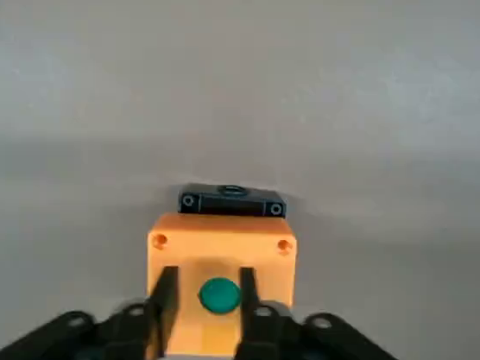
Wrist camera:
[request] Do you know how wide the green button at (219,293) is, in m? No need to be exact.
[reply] 0.02 m
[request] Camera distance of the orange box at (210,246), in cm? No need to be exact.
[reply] 17 cm
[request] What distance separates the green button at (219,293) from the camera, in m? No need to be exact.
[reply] 0.17 m
